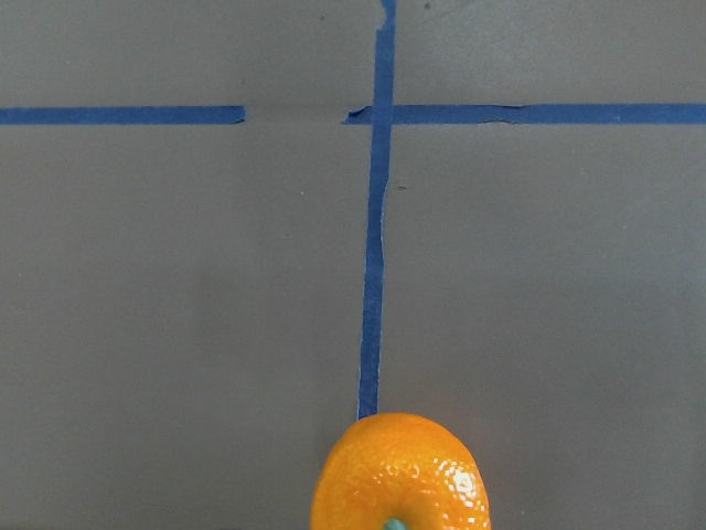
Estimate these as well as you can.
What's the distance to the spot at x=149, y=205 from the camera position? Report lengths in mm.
Its depth is about 274 mm.
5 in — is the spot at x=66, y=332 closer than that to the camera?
no
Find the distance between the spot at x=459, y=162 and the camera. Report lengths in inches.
It's roughly 10.0 in from the lens.
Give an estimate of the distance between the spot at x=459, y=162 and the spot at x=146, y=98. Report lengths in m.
Around 0.173 m, point to point.
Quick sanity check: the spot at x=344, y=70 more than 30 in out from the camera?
no
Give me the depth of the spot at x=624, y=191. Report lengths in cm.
The camera is 24.4 cm from the spot at x=624, y=191.
